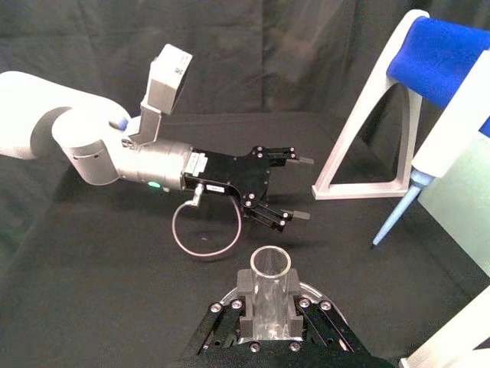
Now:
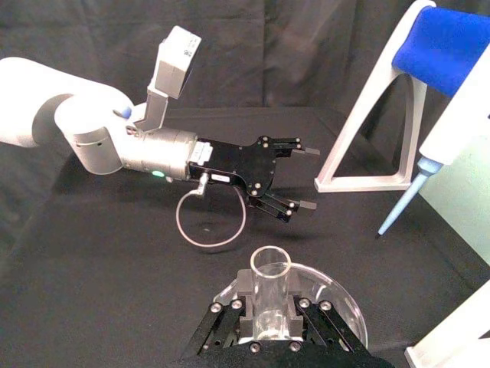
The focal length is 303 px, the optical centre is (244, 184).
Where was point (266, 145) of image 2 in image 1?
[260, 155]
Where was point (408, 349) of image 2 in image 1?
[402, 360]
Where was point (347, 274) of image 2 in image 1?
[343, 283]
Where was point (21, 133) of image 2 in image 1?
[19, 146]
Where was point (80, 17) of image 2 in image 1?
[81, 26]
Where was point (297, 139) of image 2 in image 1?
[291, 149]
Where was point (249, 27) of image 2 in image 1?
[248, 34]
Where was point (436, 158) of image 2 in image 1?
[428, 171]
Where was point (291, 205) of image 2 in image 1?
[284, 215]
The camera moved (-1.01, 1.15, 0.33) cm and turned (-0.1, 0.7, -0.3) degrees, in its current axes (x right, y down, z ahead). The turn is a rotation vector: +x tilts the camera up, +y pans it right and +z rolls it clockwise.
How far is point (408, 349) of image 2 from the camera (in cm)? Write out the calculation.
In image 1: (402, 360)
Lens distortion: small
Without the rotation = (402, 360) rotated by (0.1, -0.7, 0.3) degrees = (396, 359)
Shift in x = 396 - 408 = -12 px
Pixels from centre = 396 - 244 = 152 px
Depth = (focal length * move right - pixels from centre * move ahead) / shift = (303 * (-1.01) - 152 * 0.33) / (-12) = (-306.03 - 50.16) / (-12) = -356.19 / (-12) = 29.7 cm
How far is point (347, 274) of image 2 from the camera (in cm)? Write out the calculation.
In image 1: (343, 283)
Lens distortion: small
Without the rotation = (343, 283) rotated by (0.1, -0.7, 0.3) degrees = (338, 283)
Shift in x = 338 - 347 = -9 px, too small to triangulate
Estimated depth ≈ 37.6 cm
